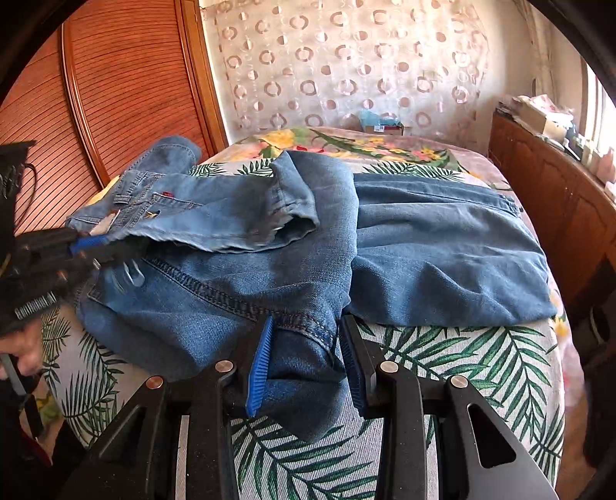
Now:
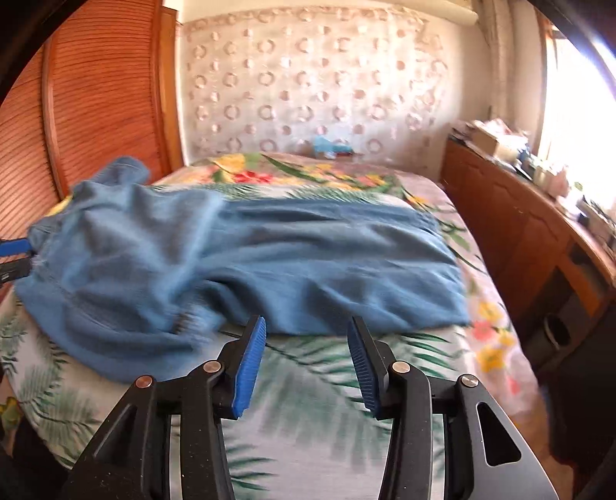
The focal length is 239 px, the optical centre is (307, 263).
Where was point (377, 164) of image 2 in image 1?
[427, 137]
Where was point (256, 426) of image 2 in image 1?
hidden
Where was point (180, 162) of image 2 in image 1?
[223, 141]
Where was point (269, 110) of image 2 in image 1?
[312, 85]
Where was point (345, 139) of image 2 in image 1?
[392, 112]
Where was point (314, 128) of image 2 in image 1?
[360, 101]
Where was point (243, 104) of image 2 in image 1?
[283, 81]
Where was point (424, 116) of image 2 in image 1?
[470, 89]
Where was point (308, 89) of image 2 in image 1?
[350, 63]
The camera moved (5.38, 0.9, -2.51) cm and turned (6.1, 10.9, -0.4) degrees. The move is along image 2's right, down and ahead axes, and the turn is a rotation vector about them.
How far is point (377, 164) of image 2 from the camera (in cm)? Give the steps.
Match in image 1: (427, 137)
Lens distortion: too large to triangulate
Depth ≈ 185.9 cm
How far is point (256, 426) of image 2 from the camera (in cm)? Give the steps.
Match in image 1: hidden, so can't triangulate
Depth ≈ 12.1 cm
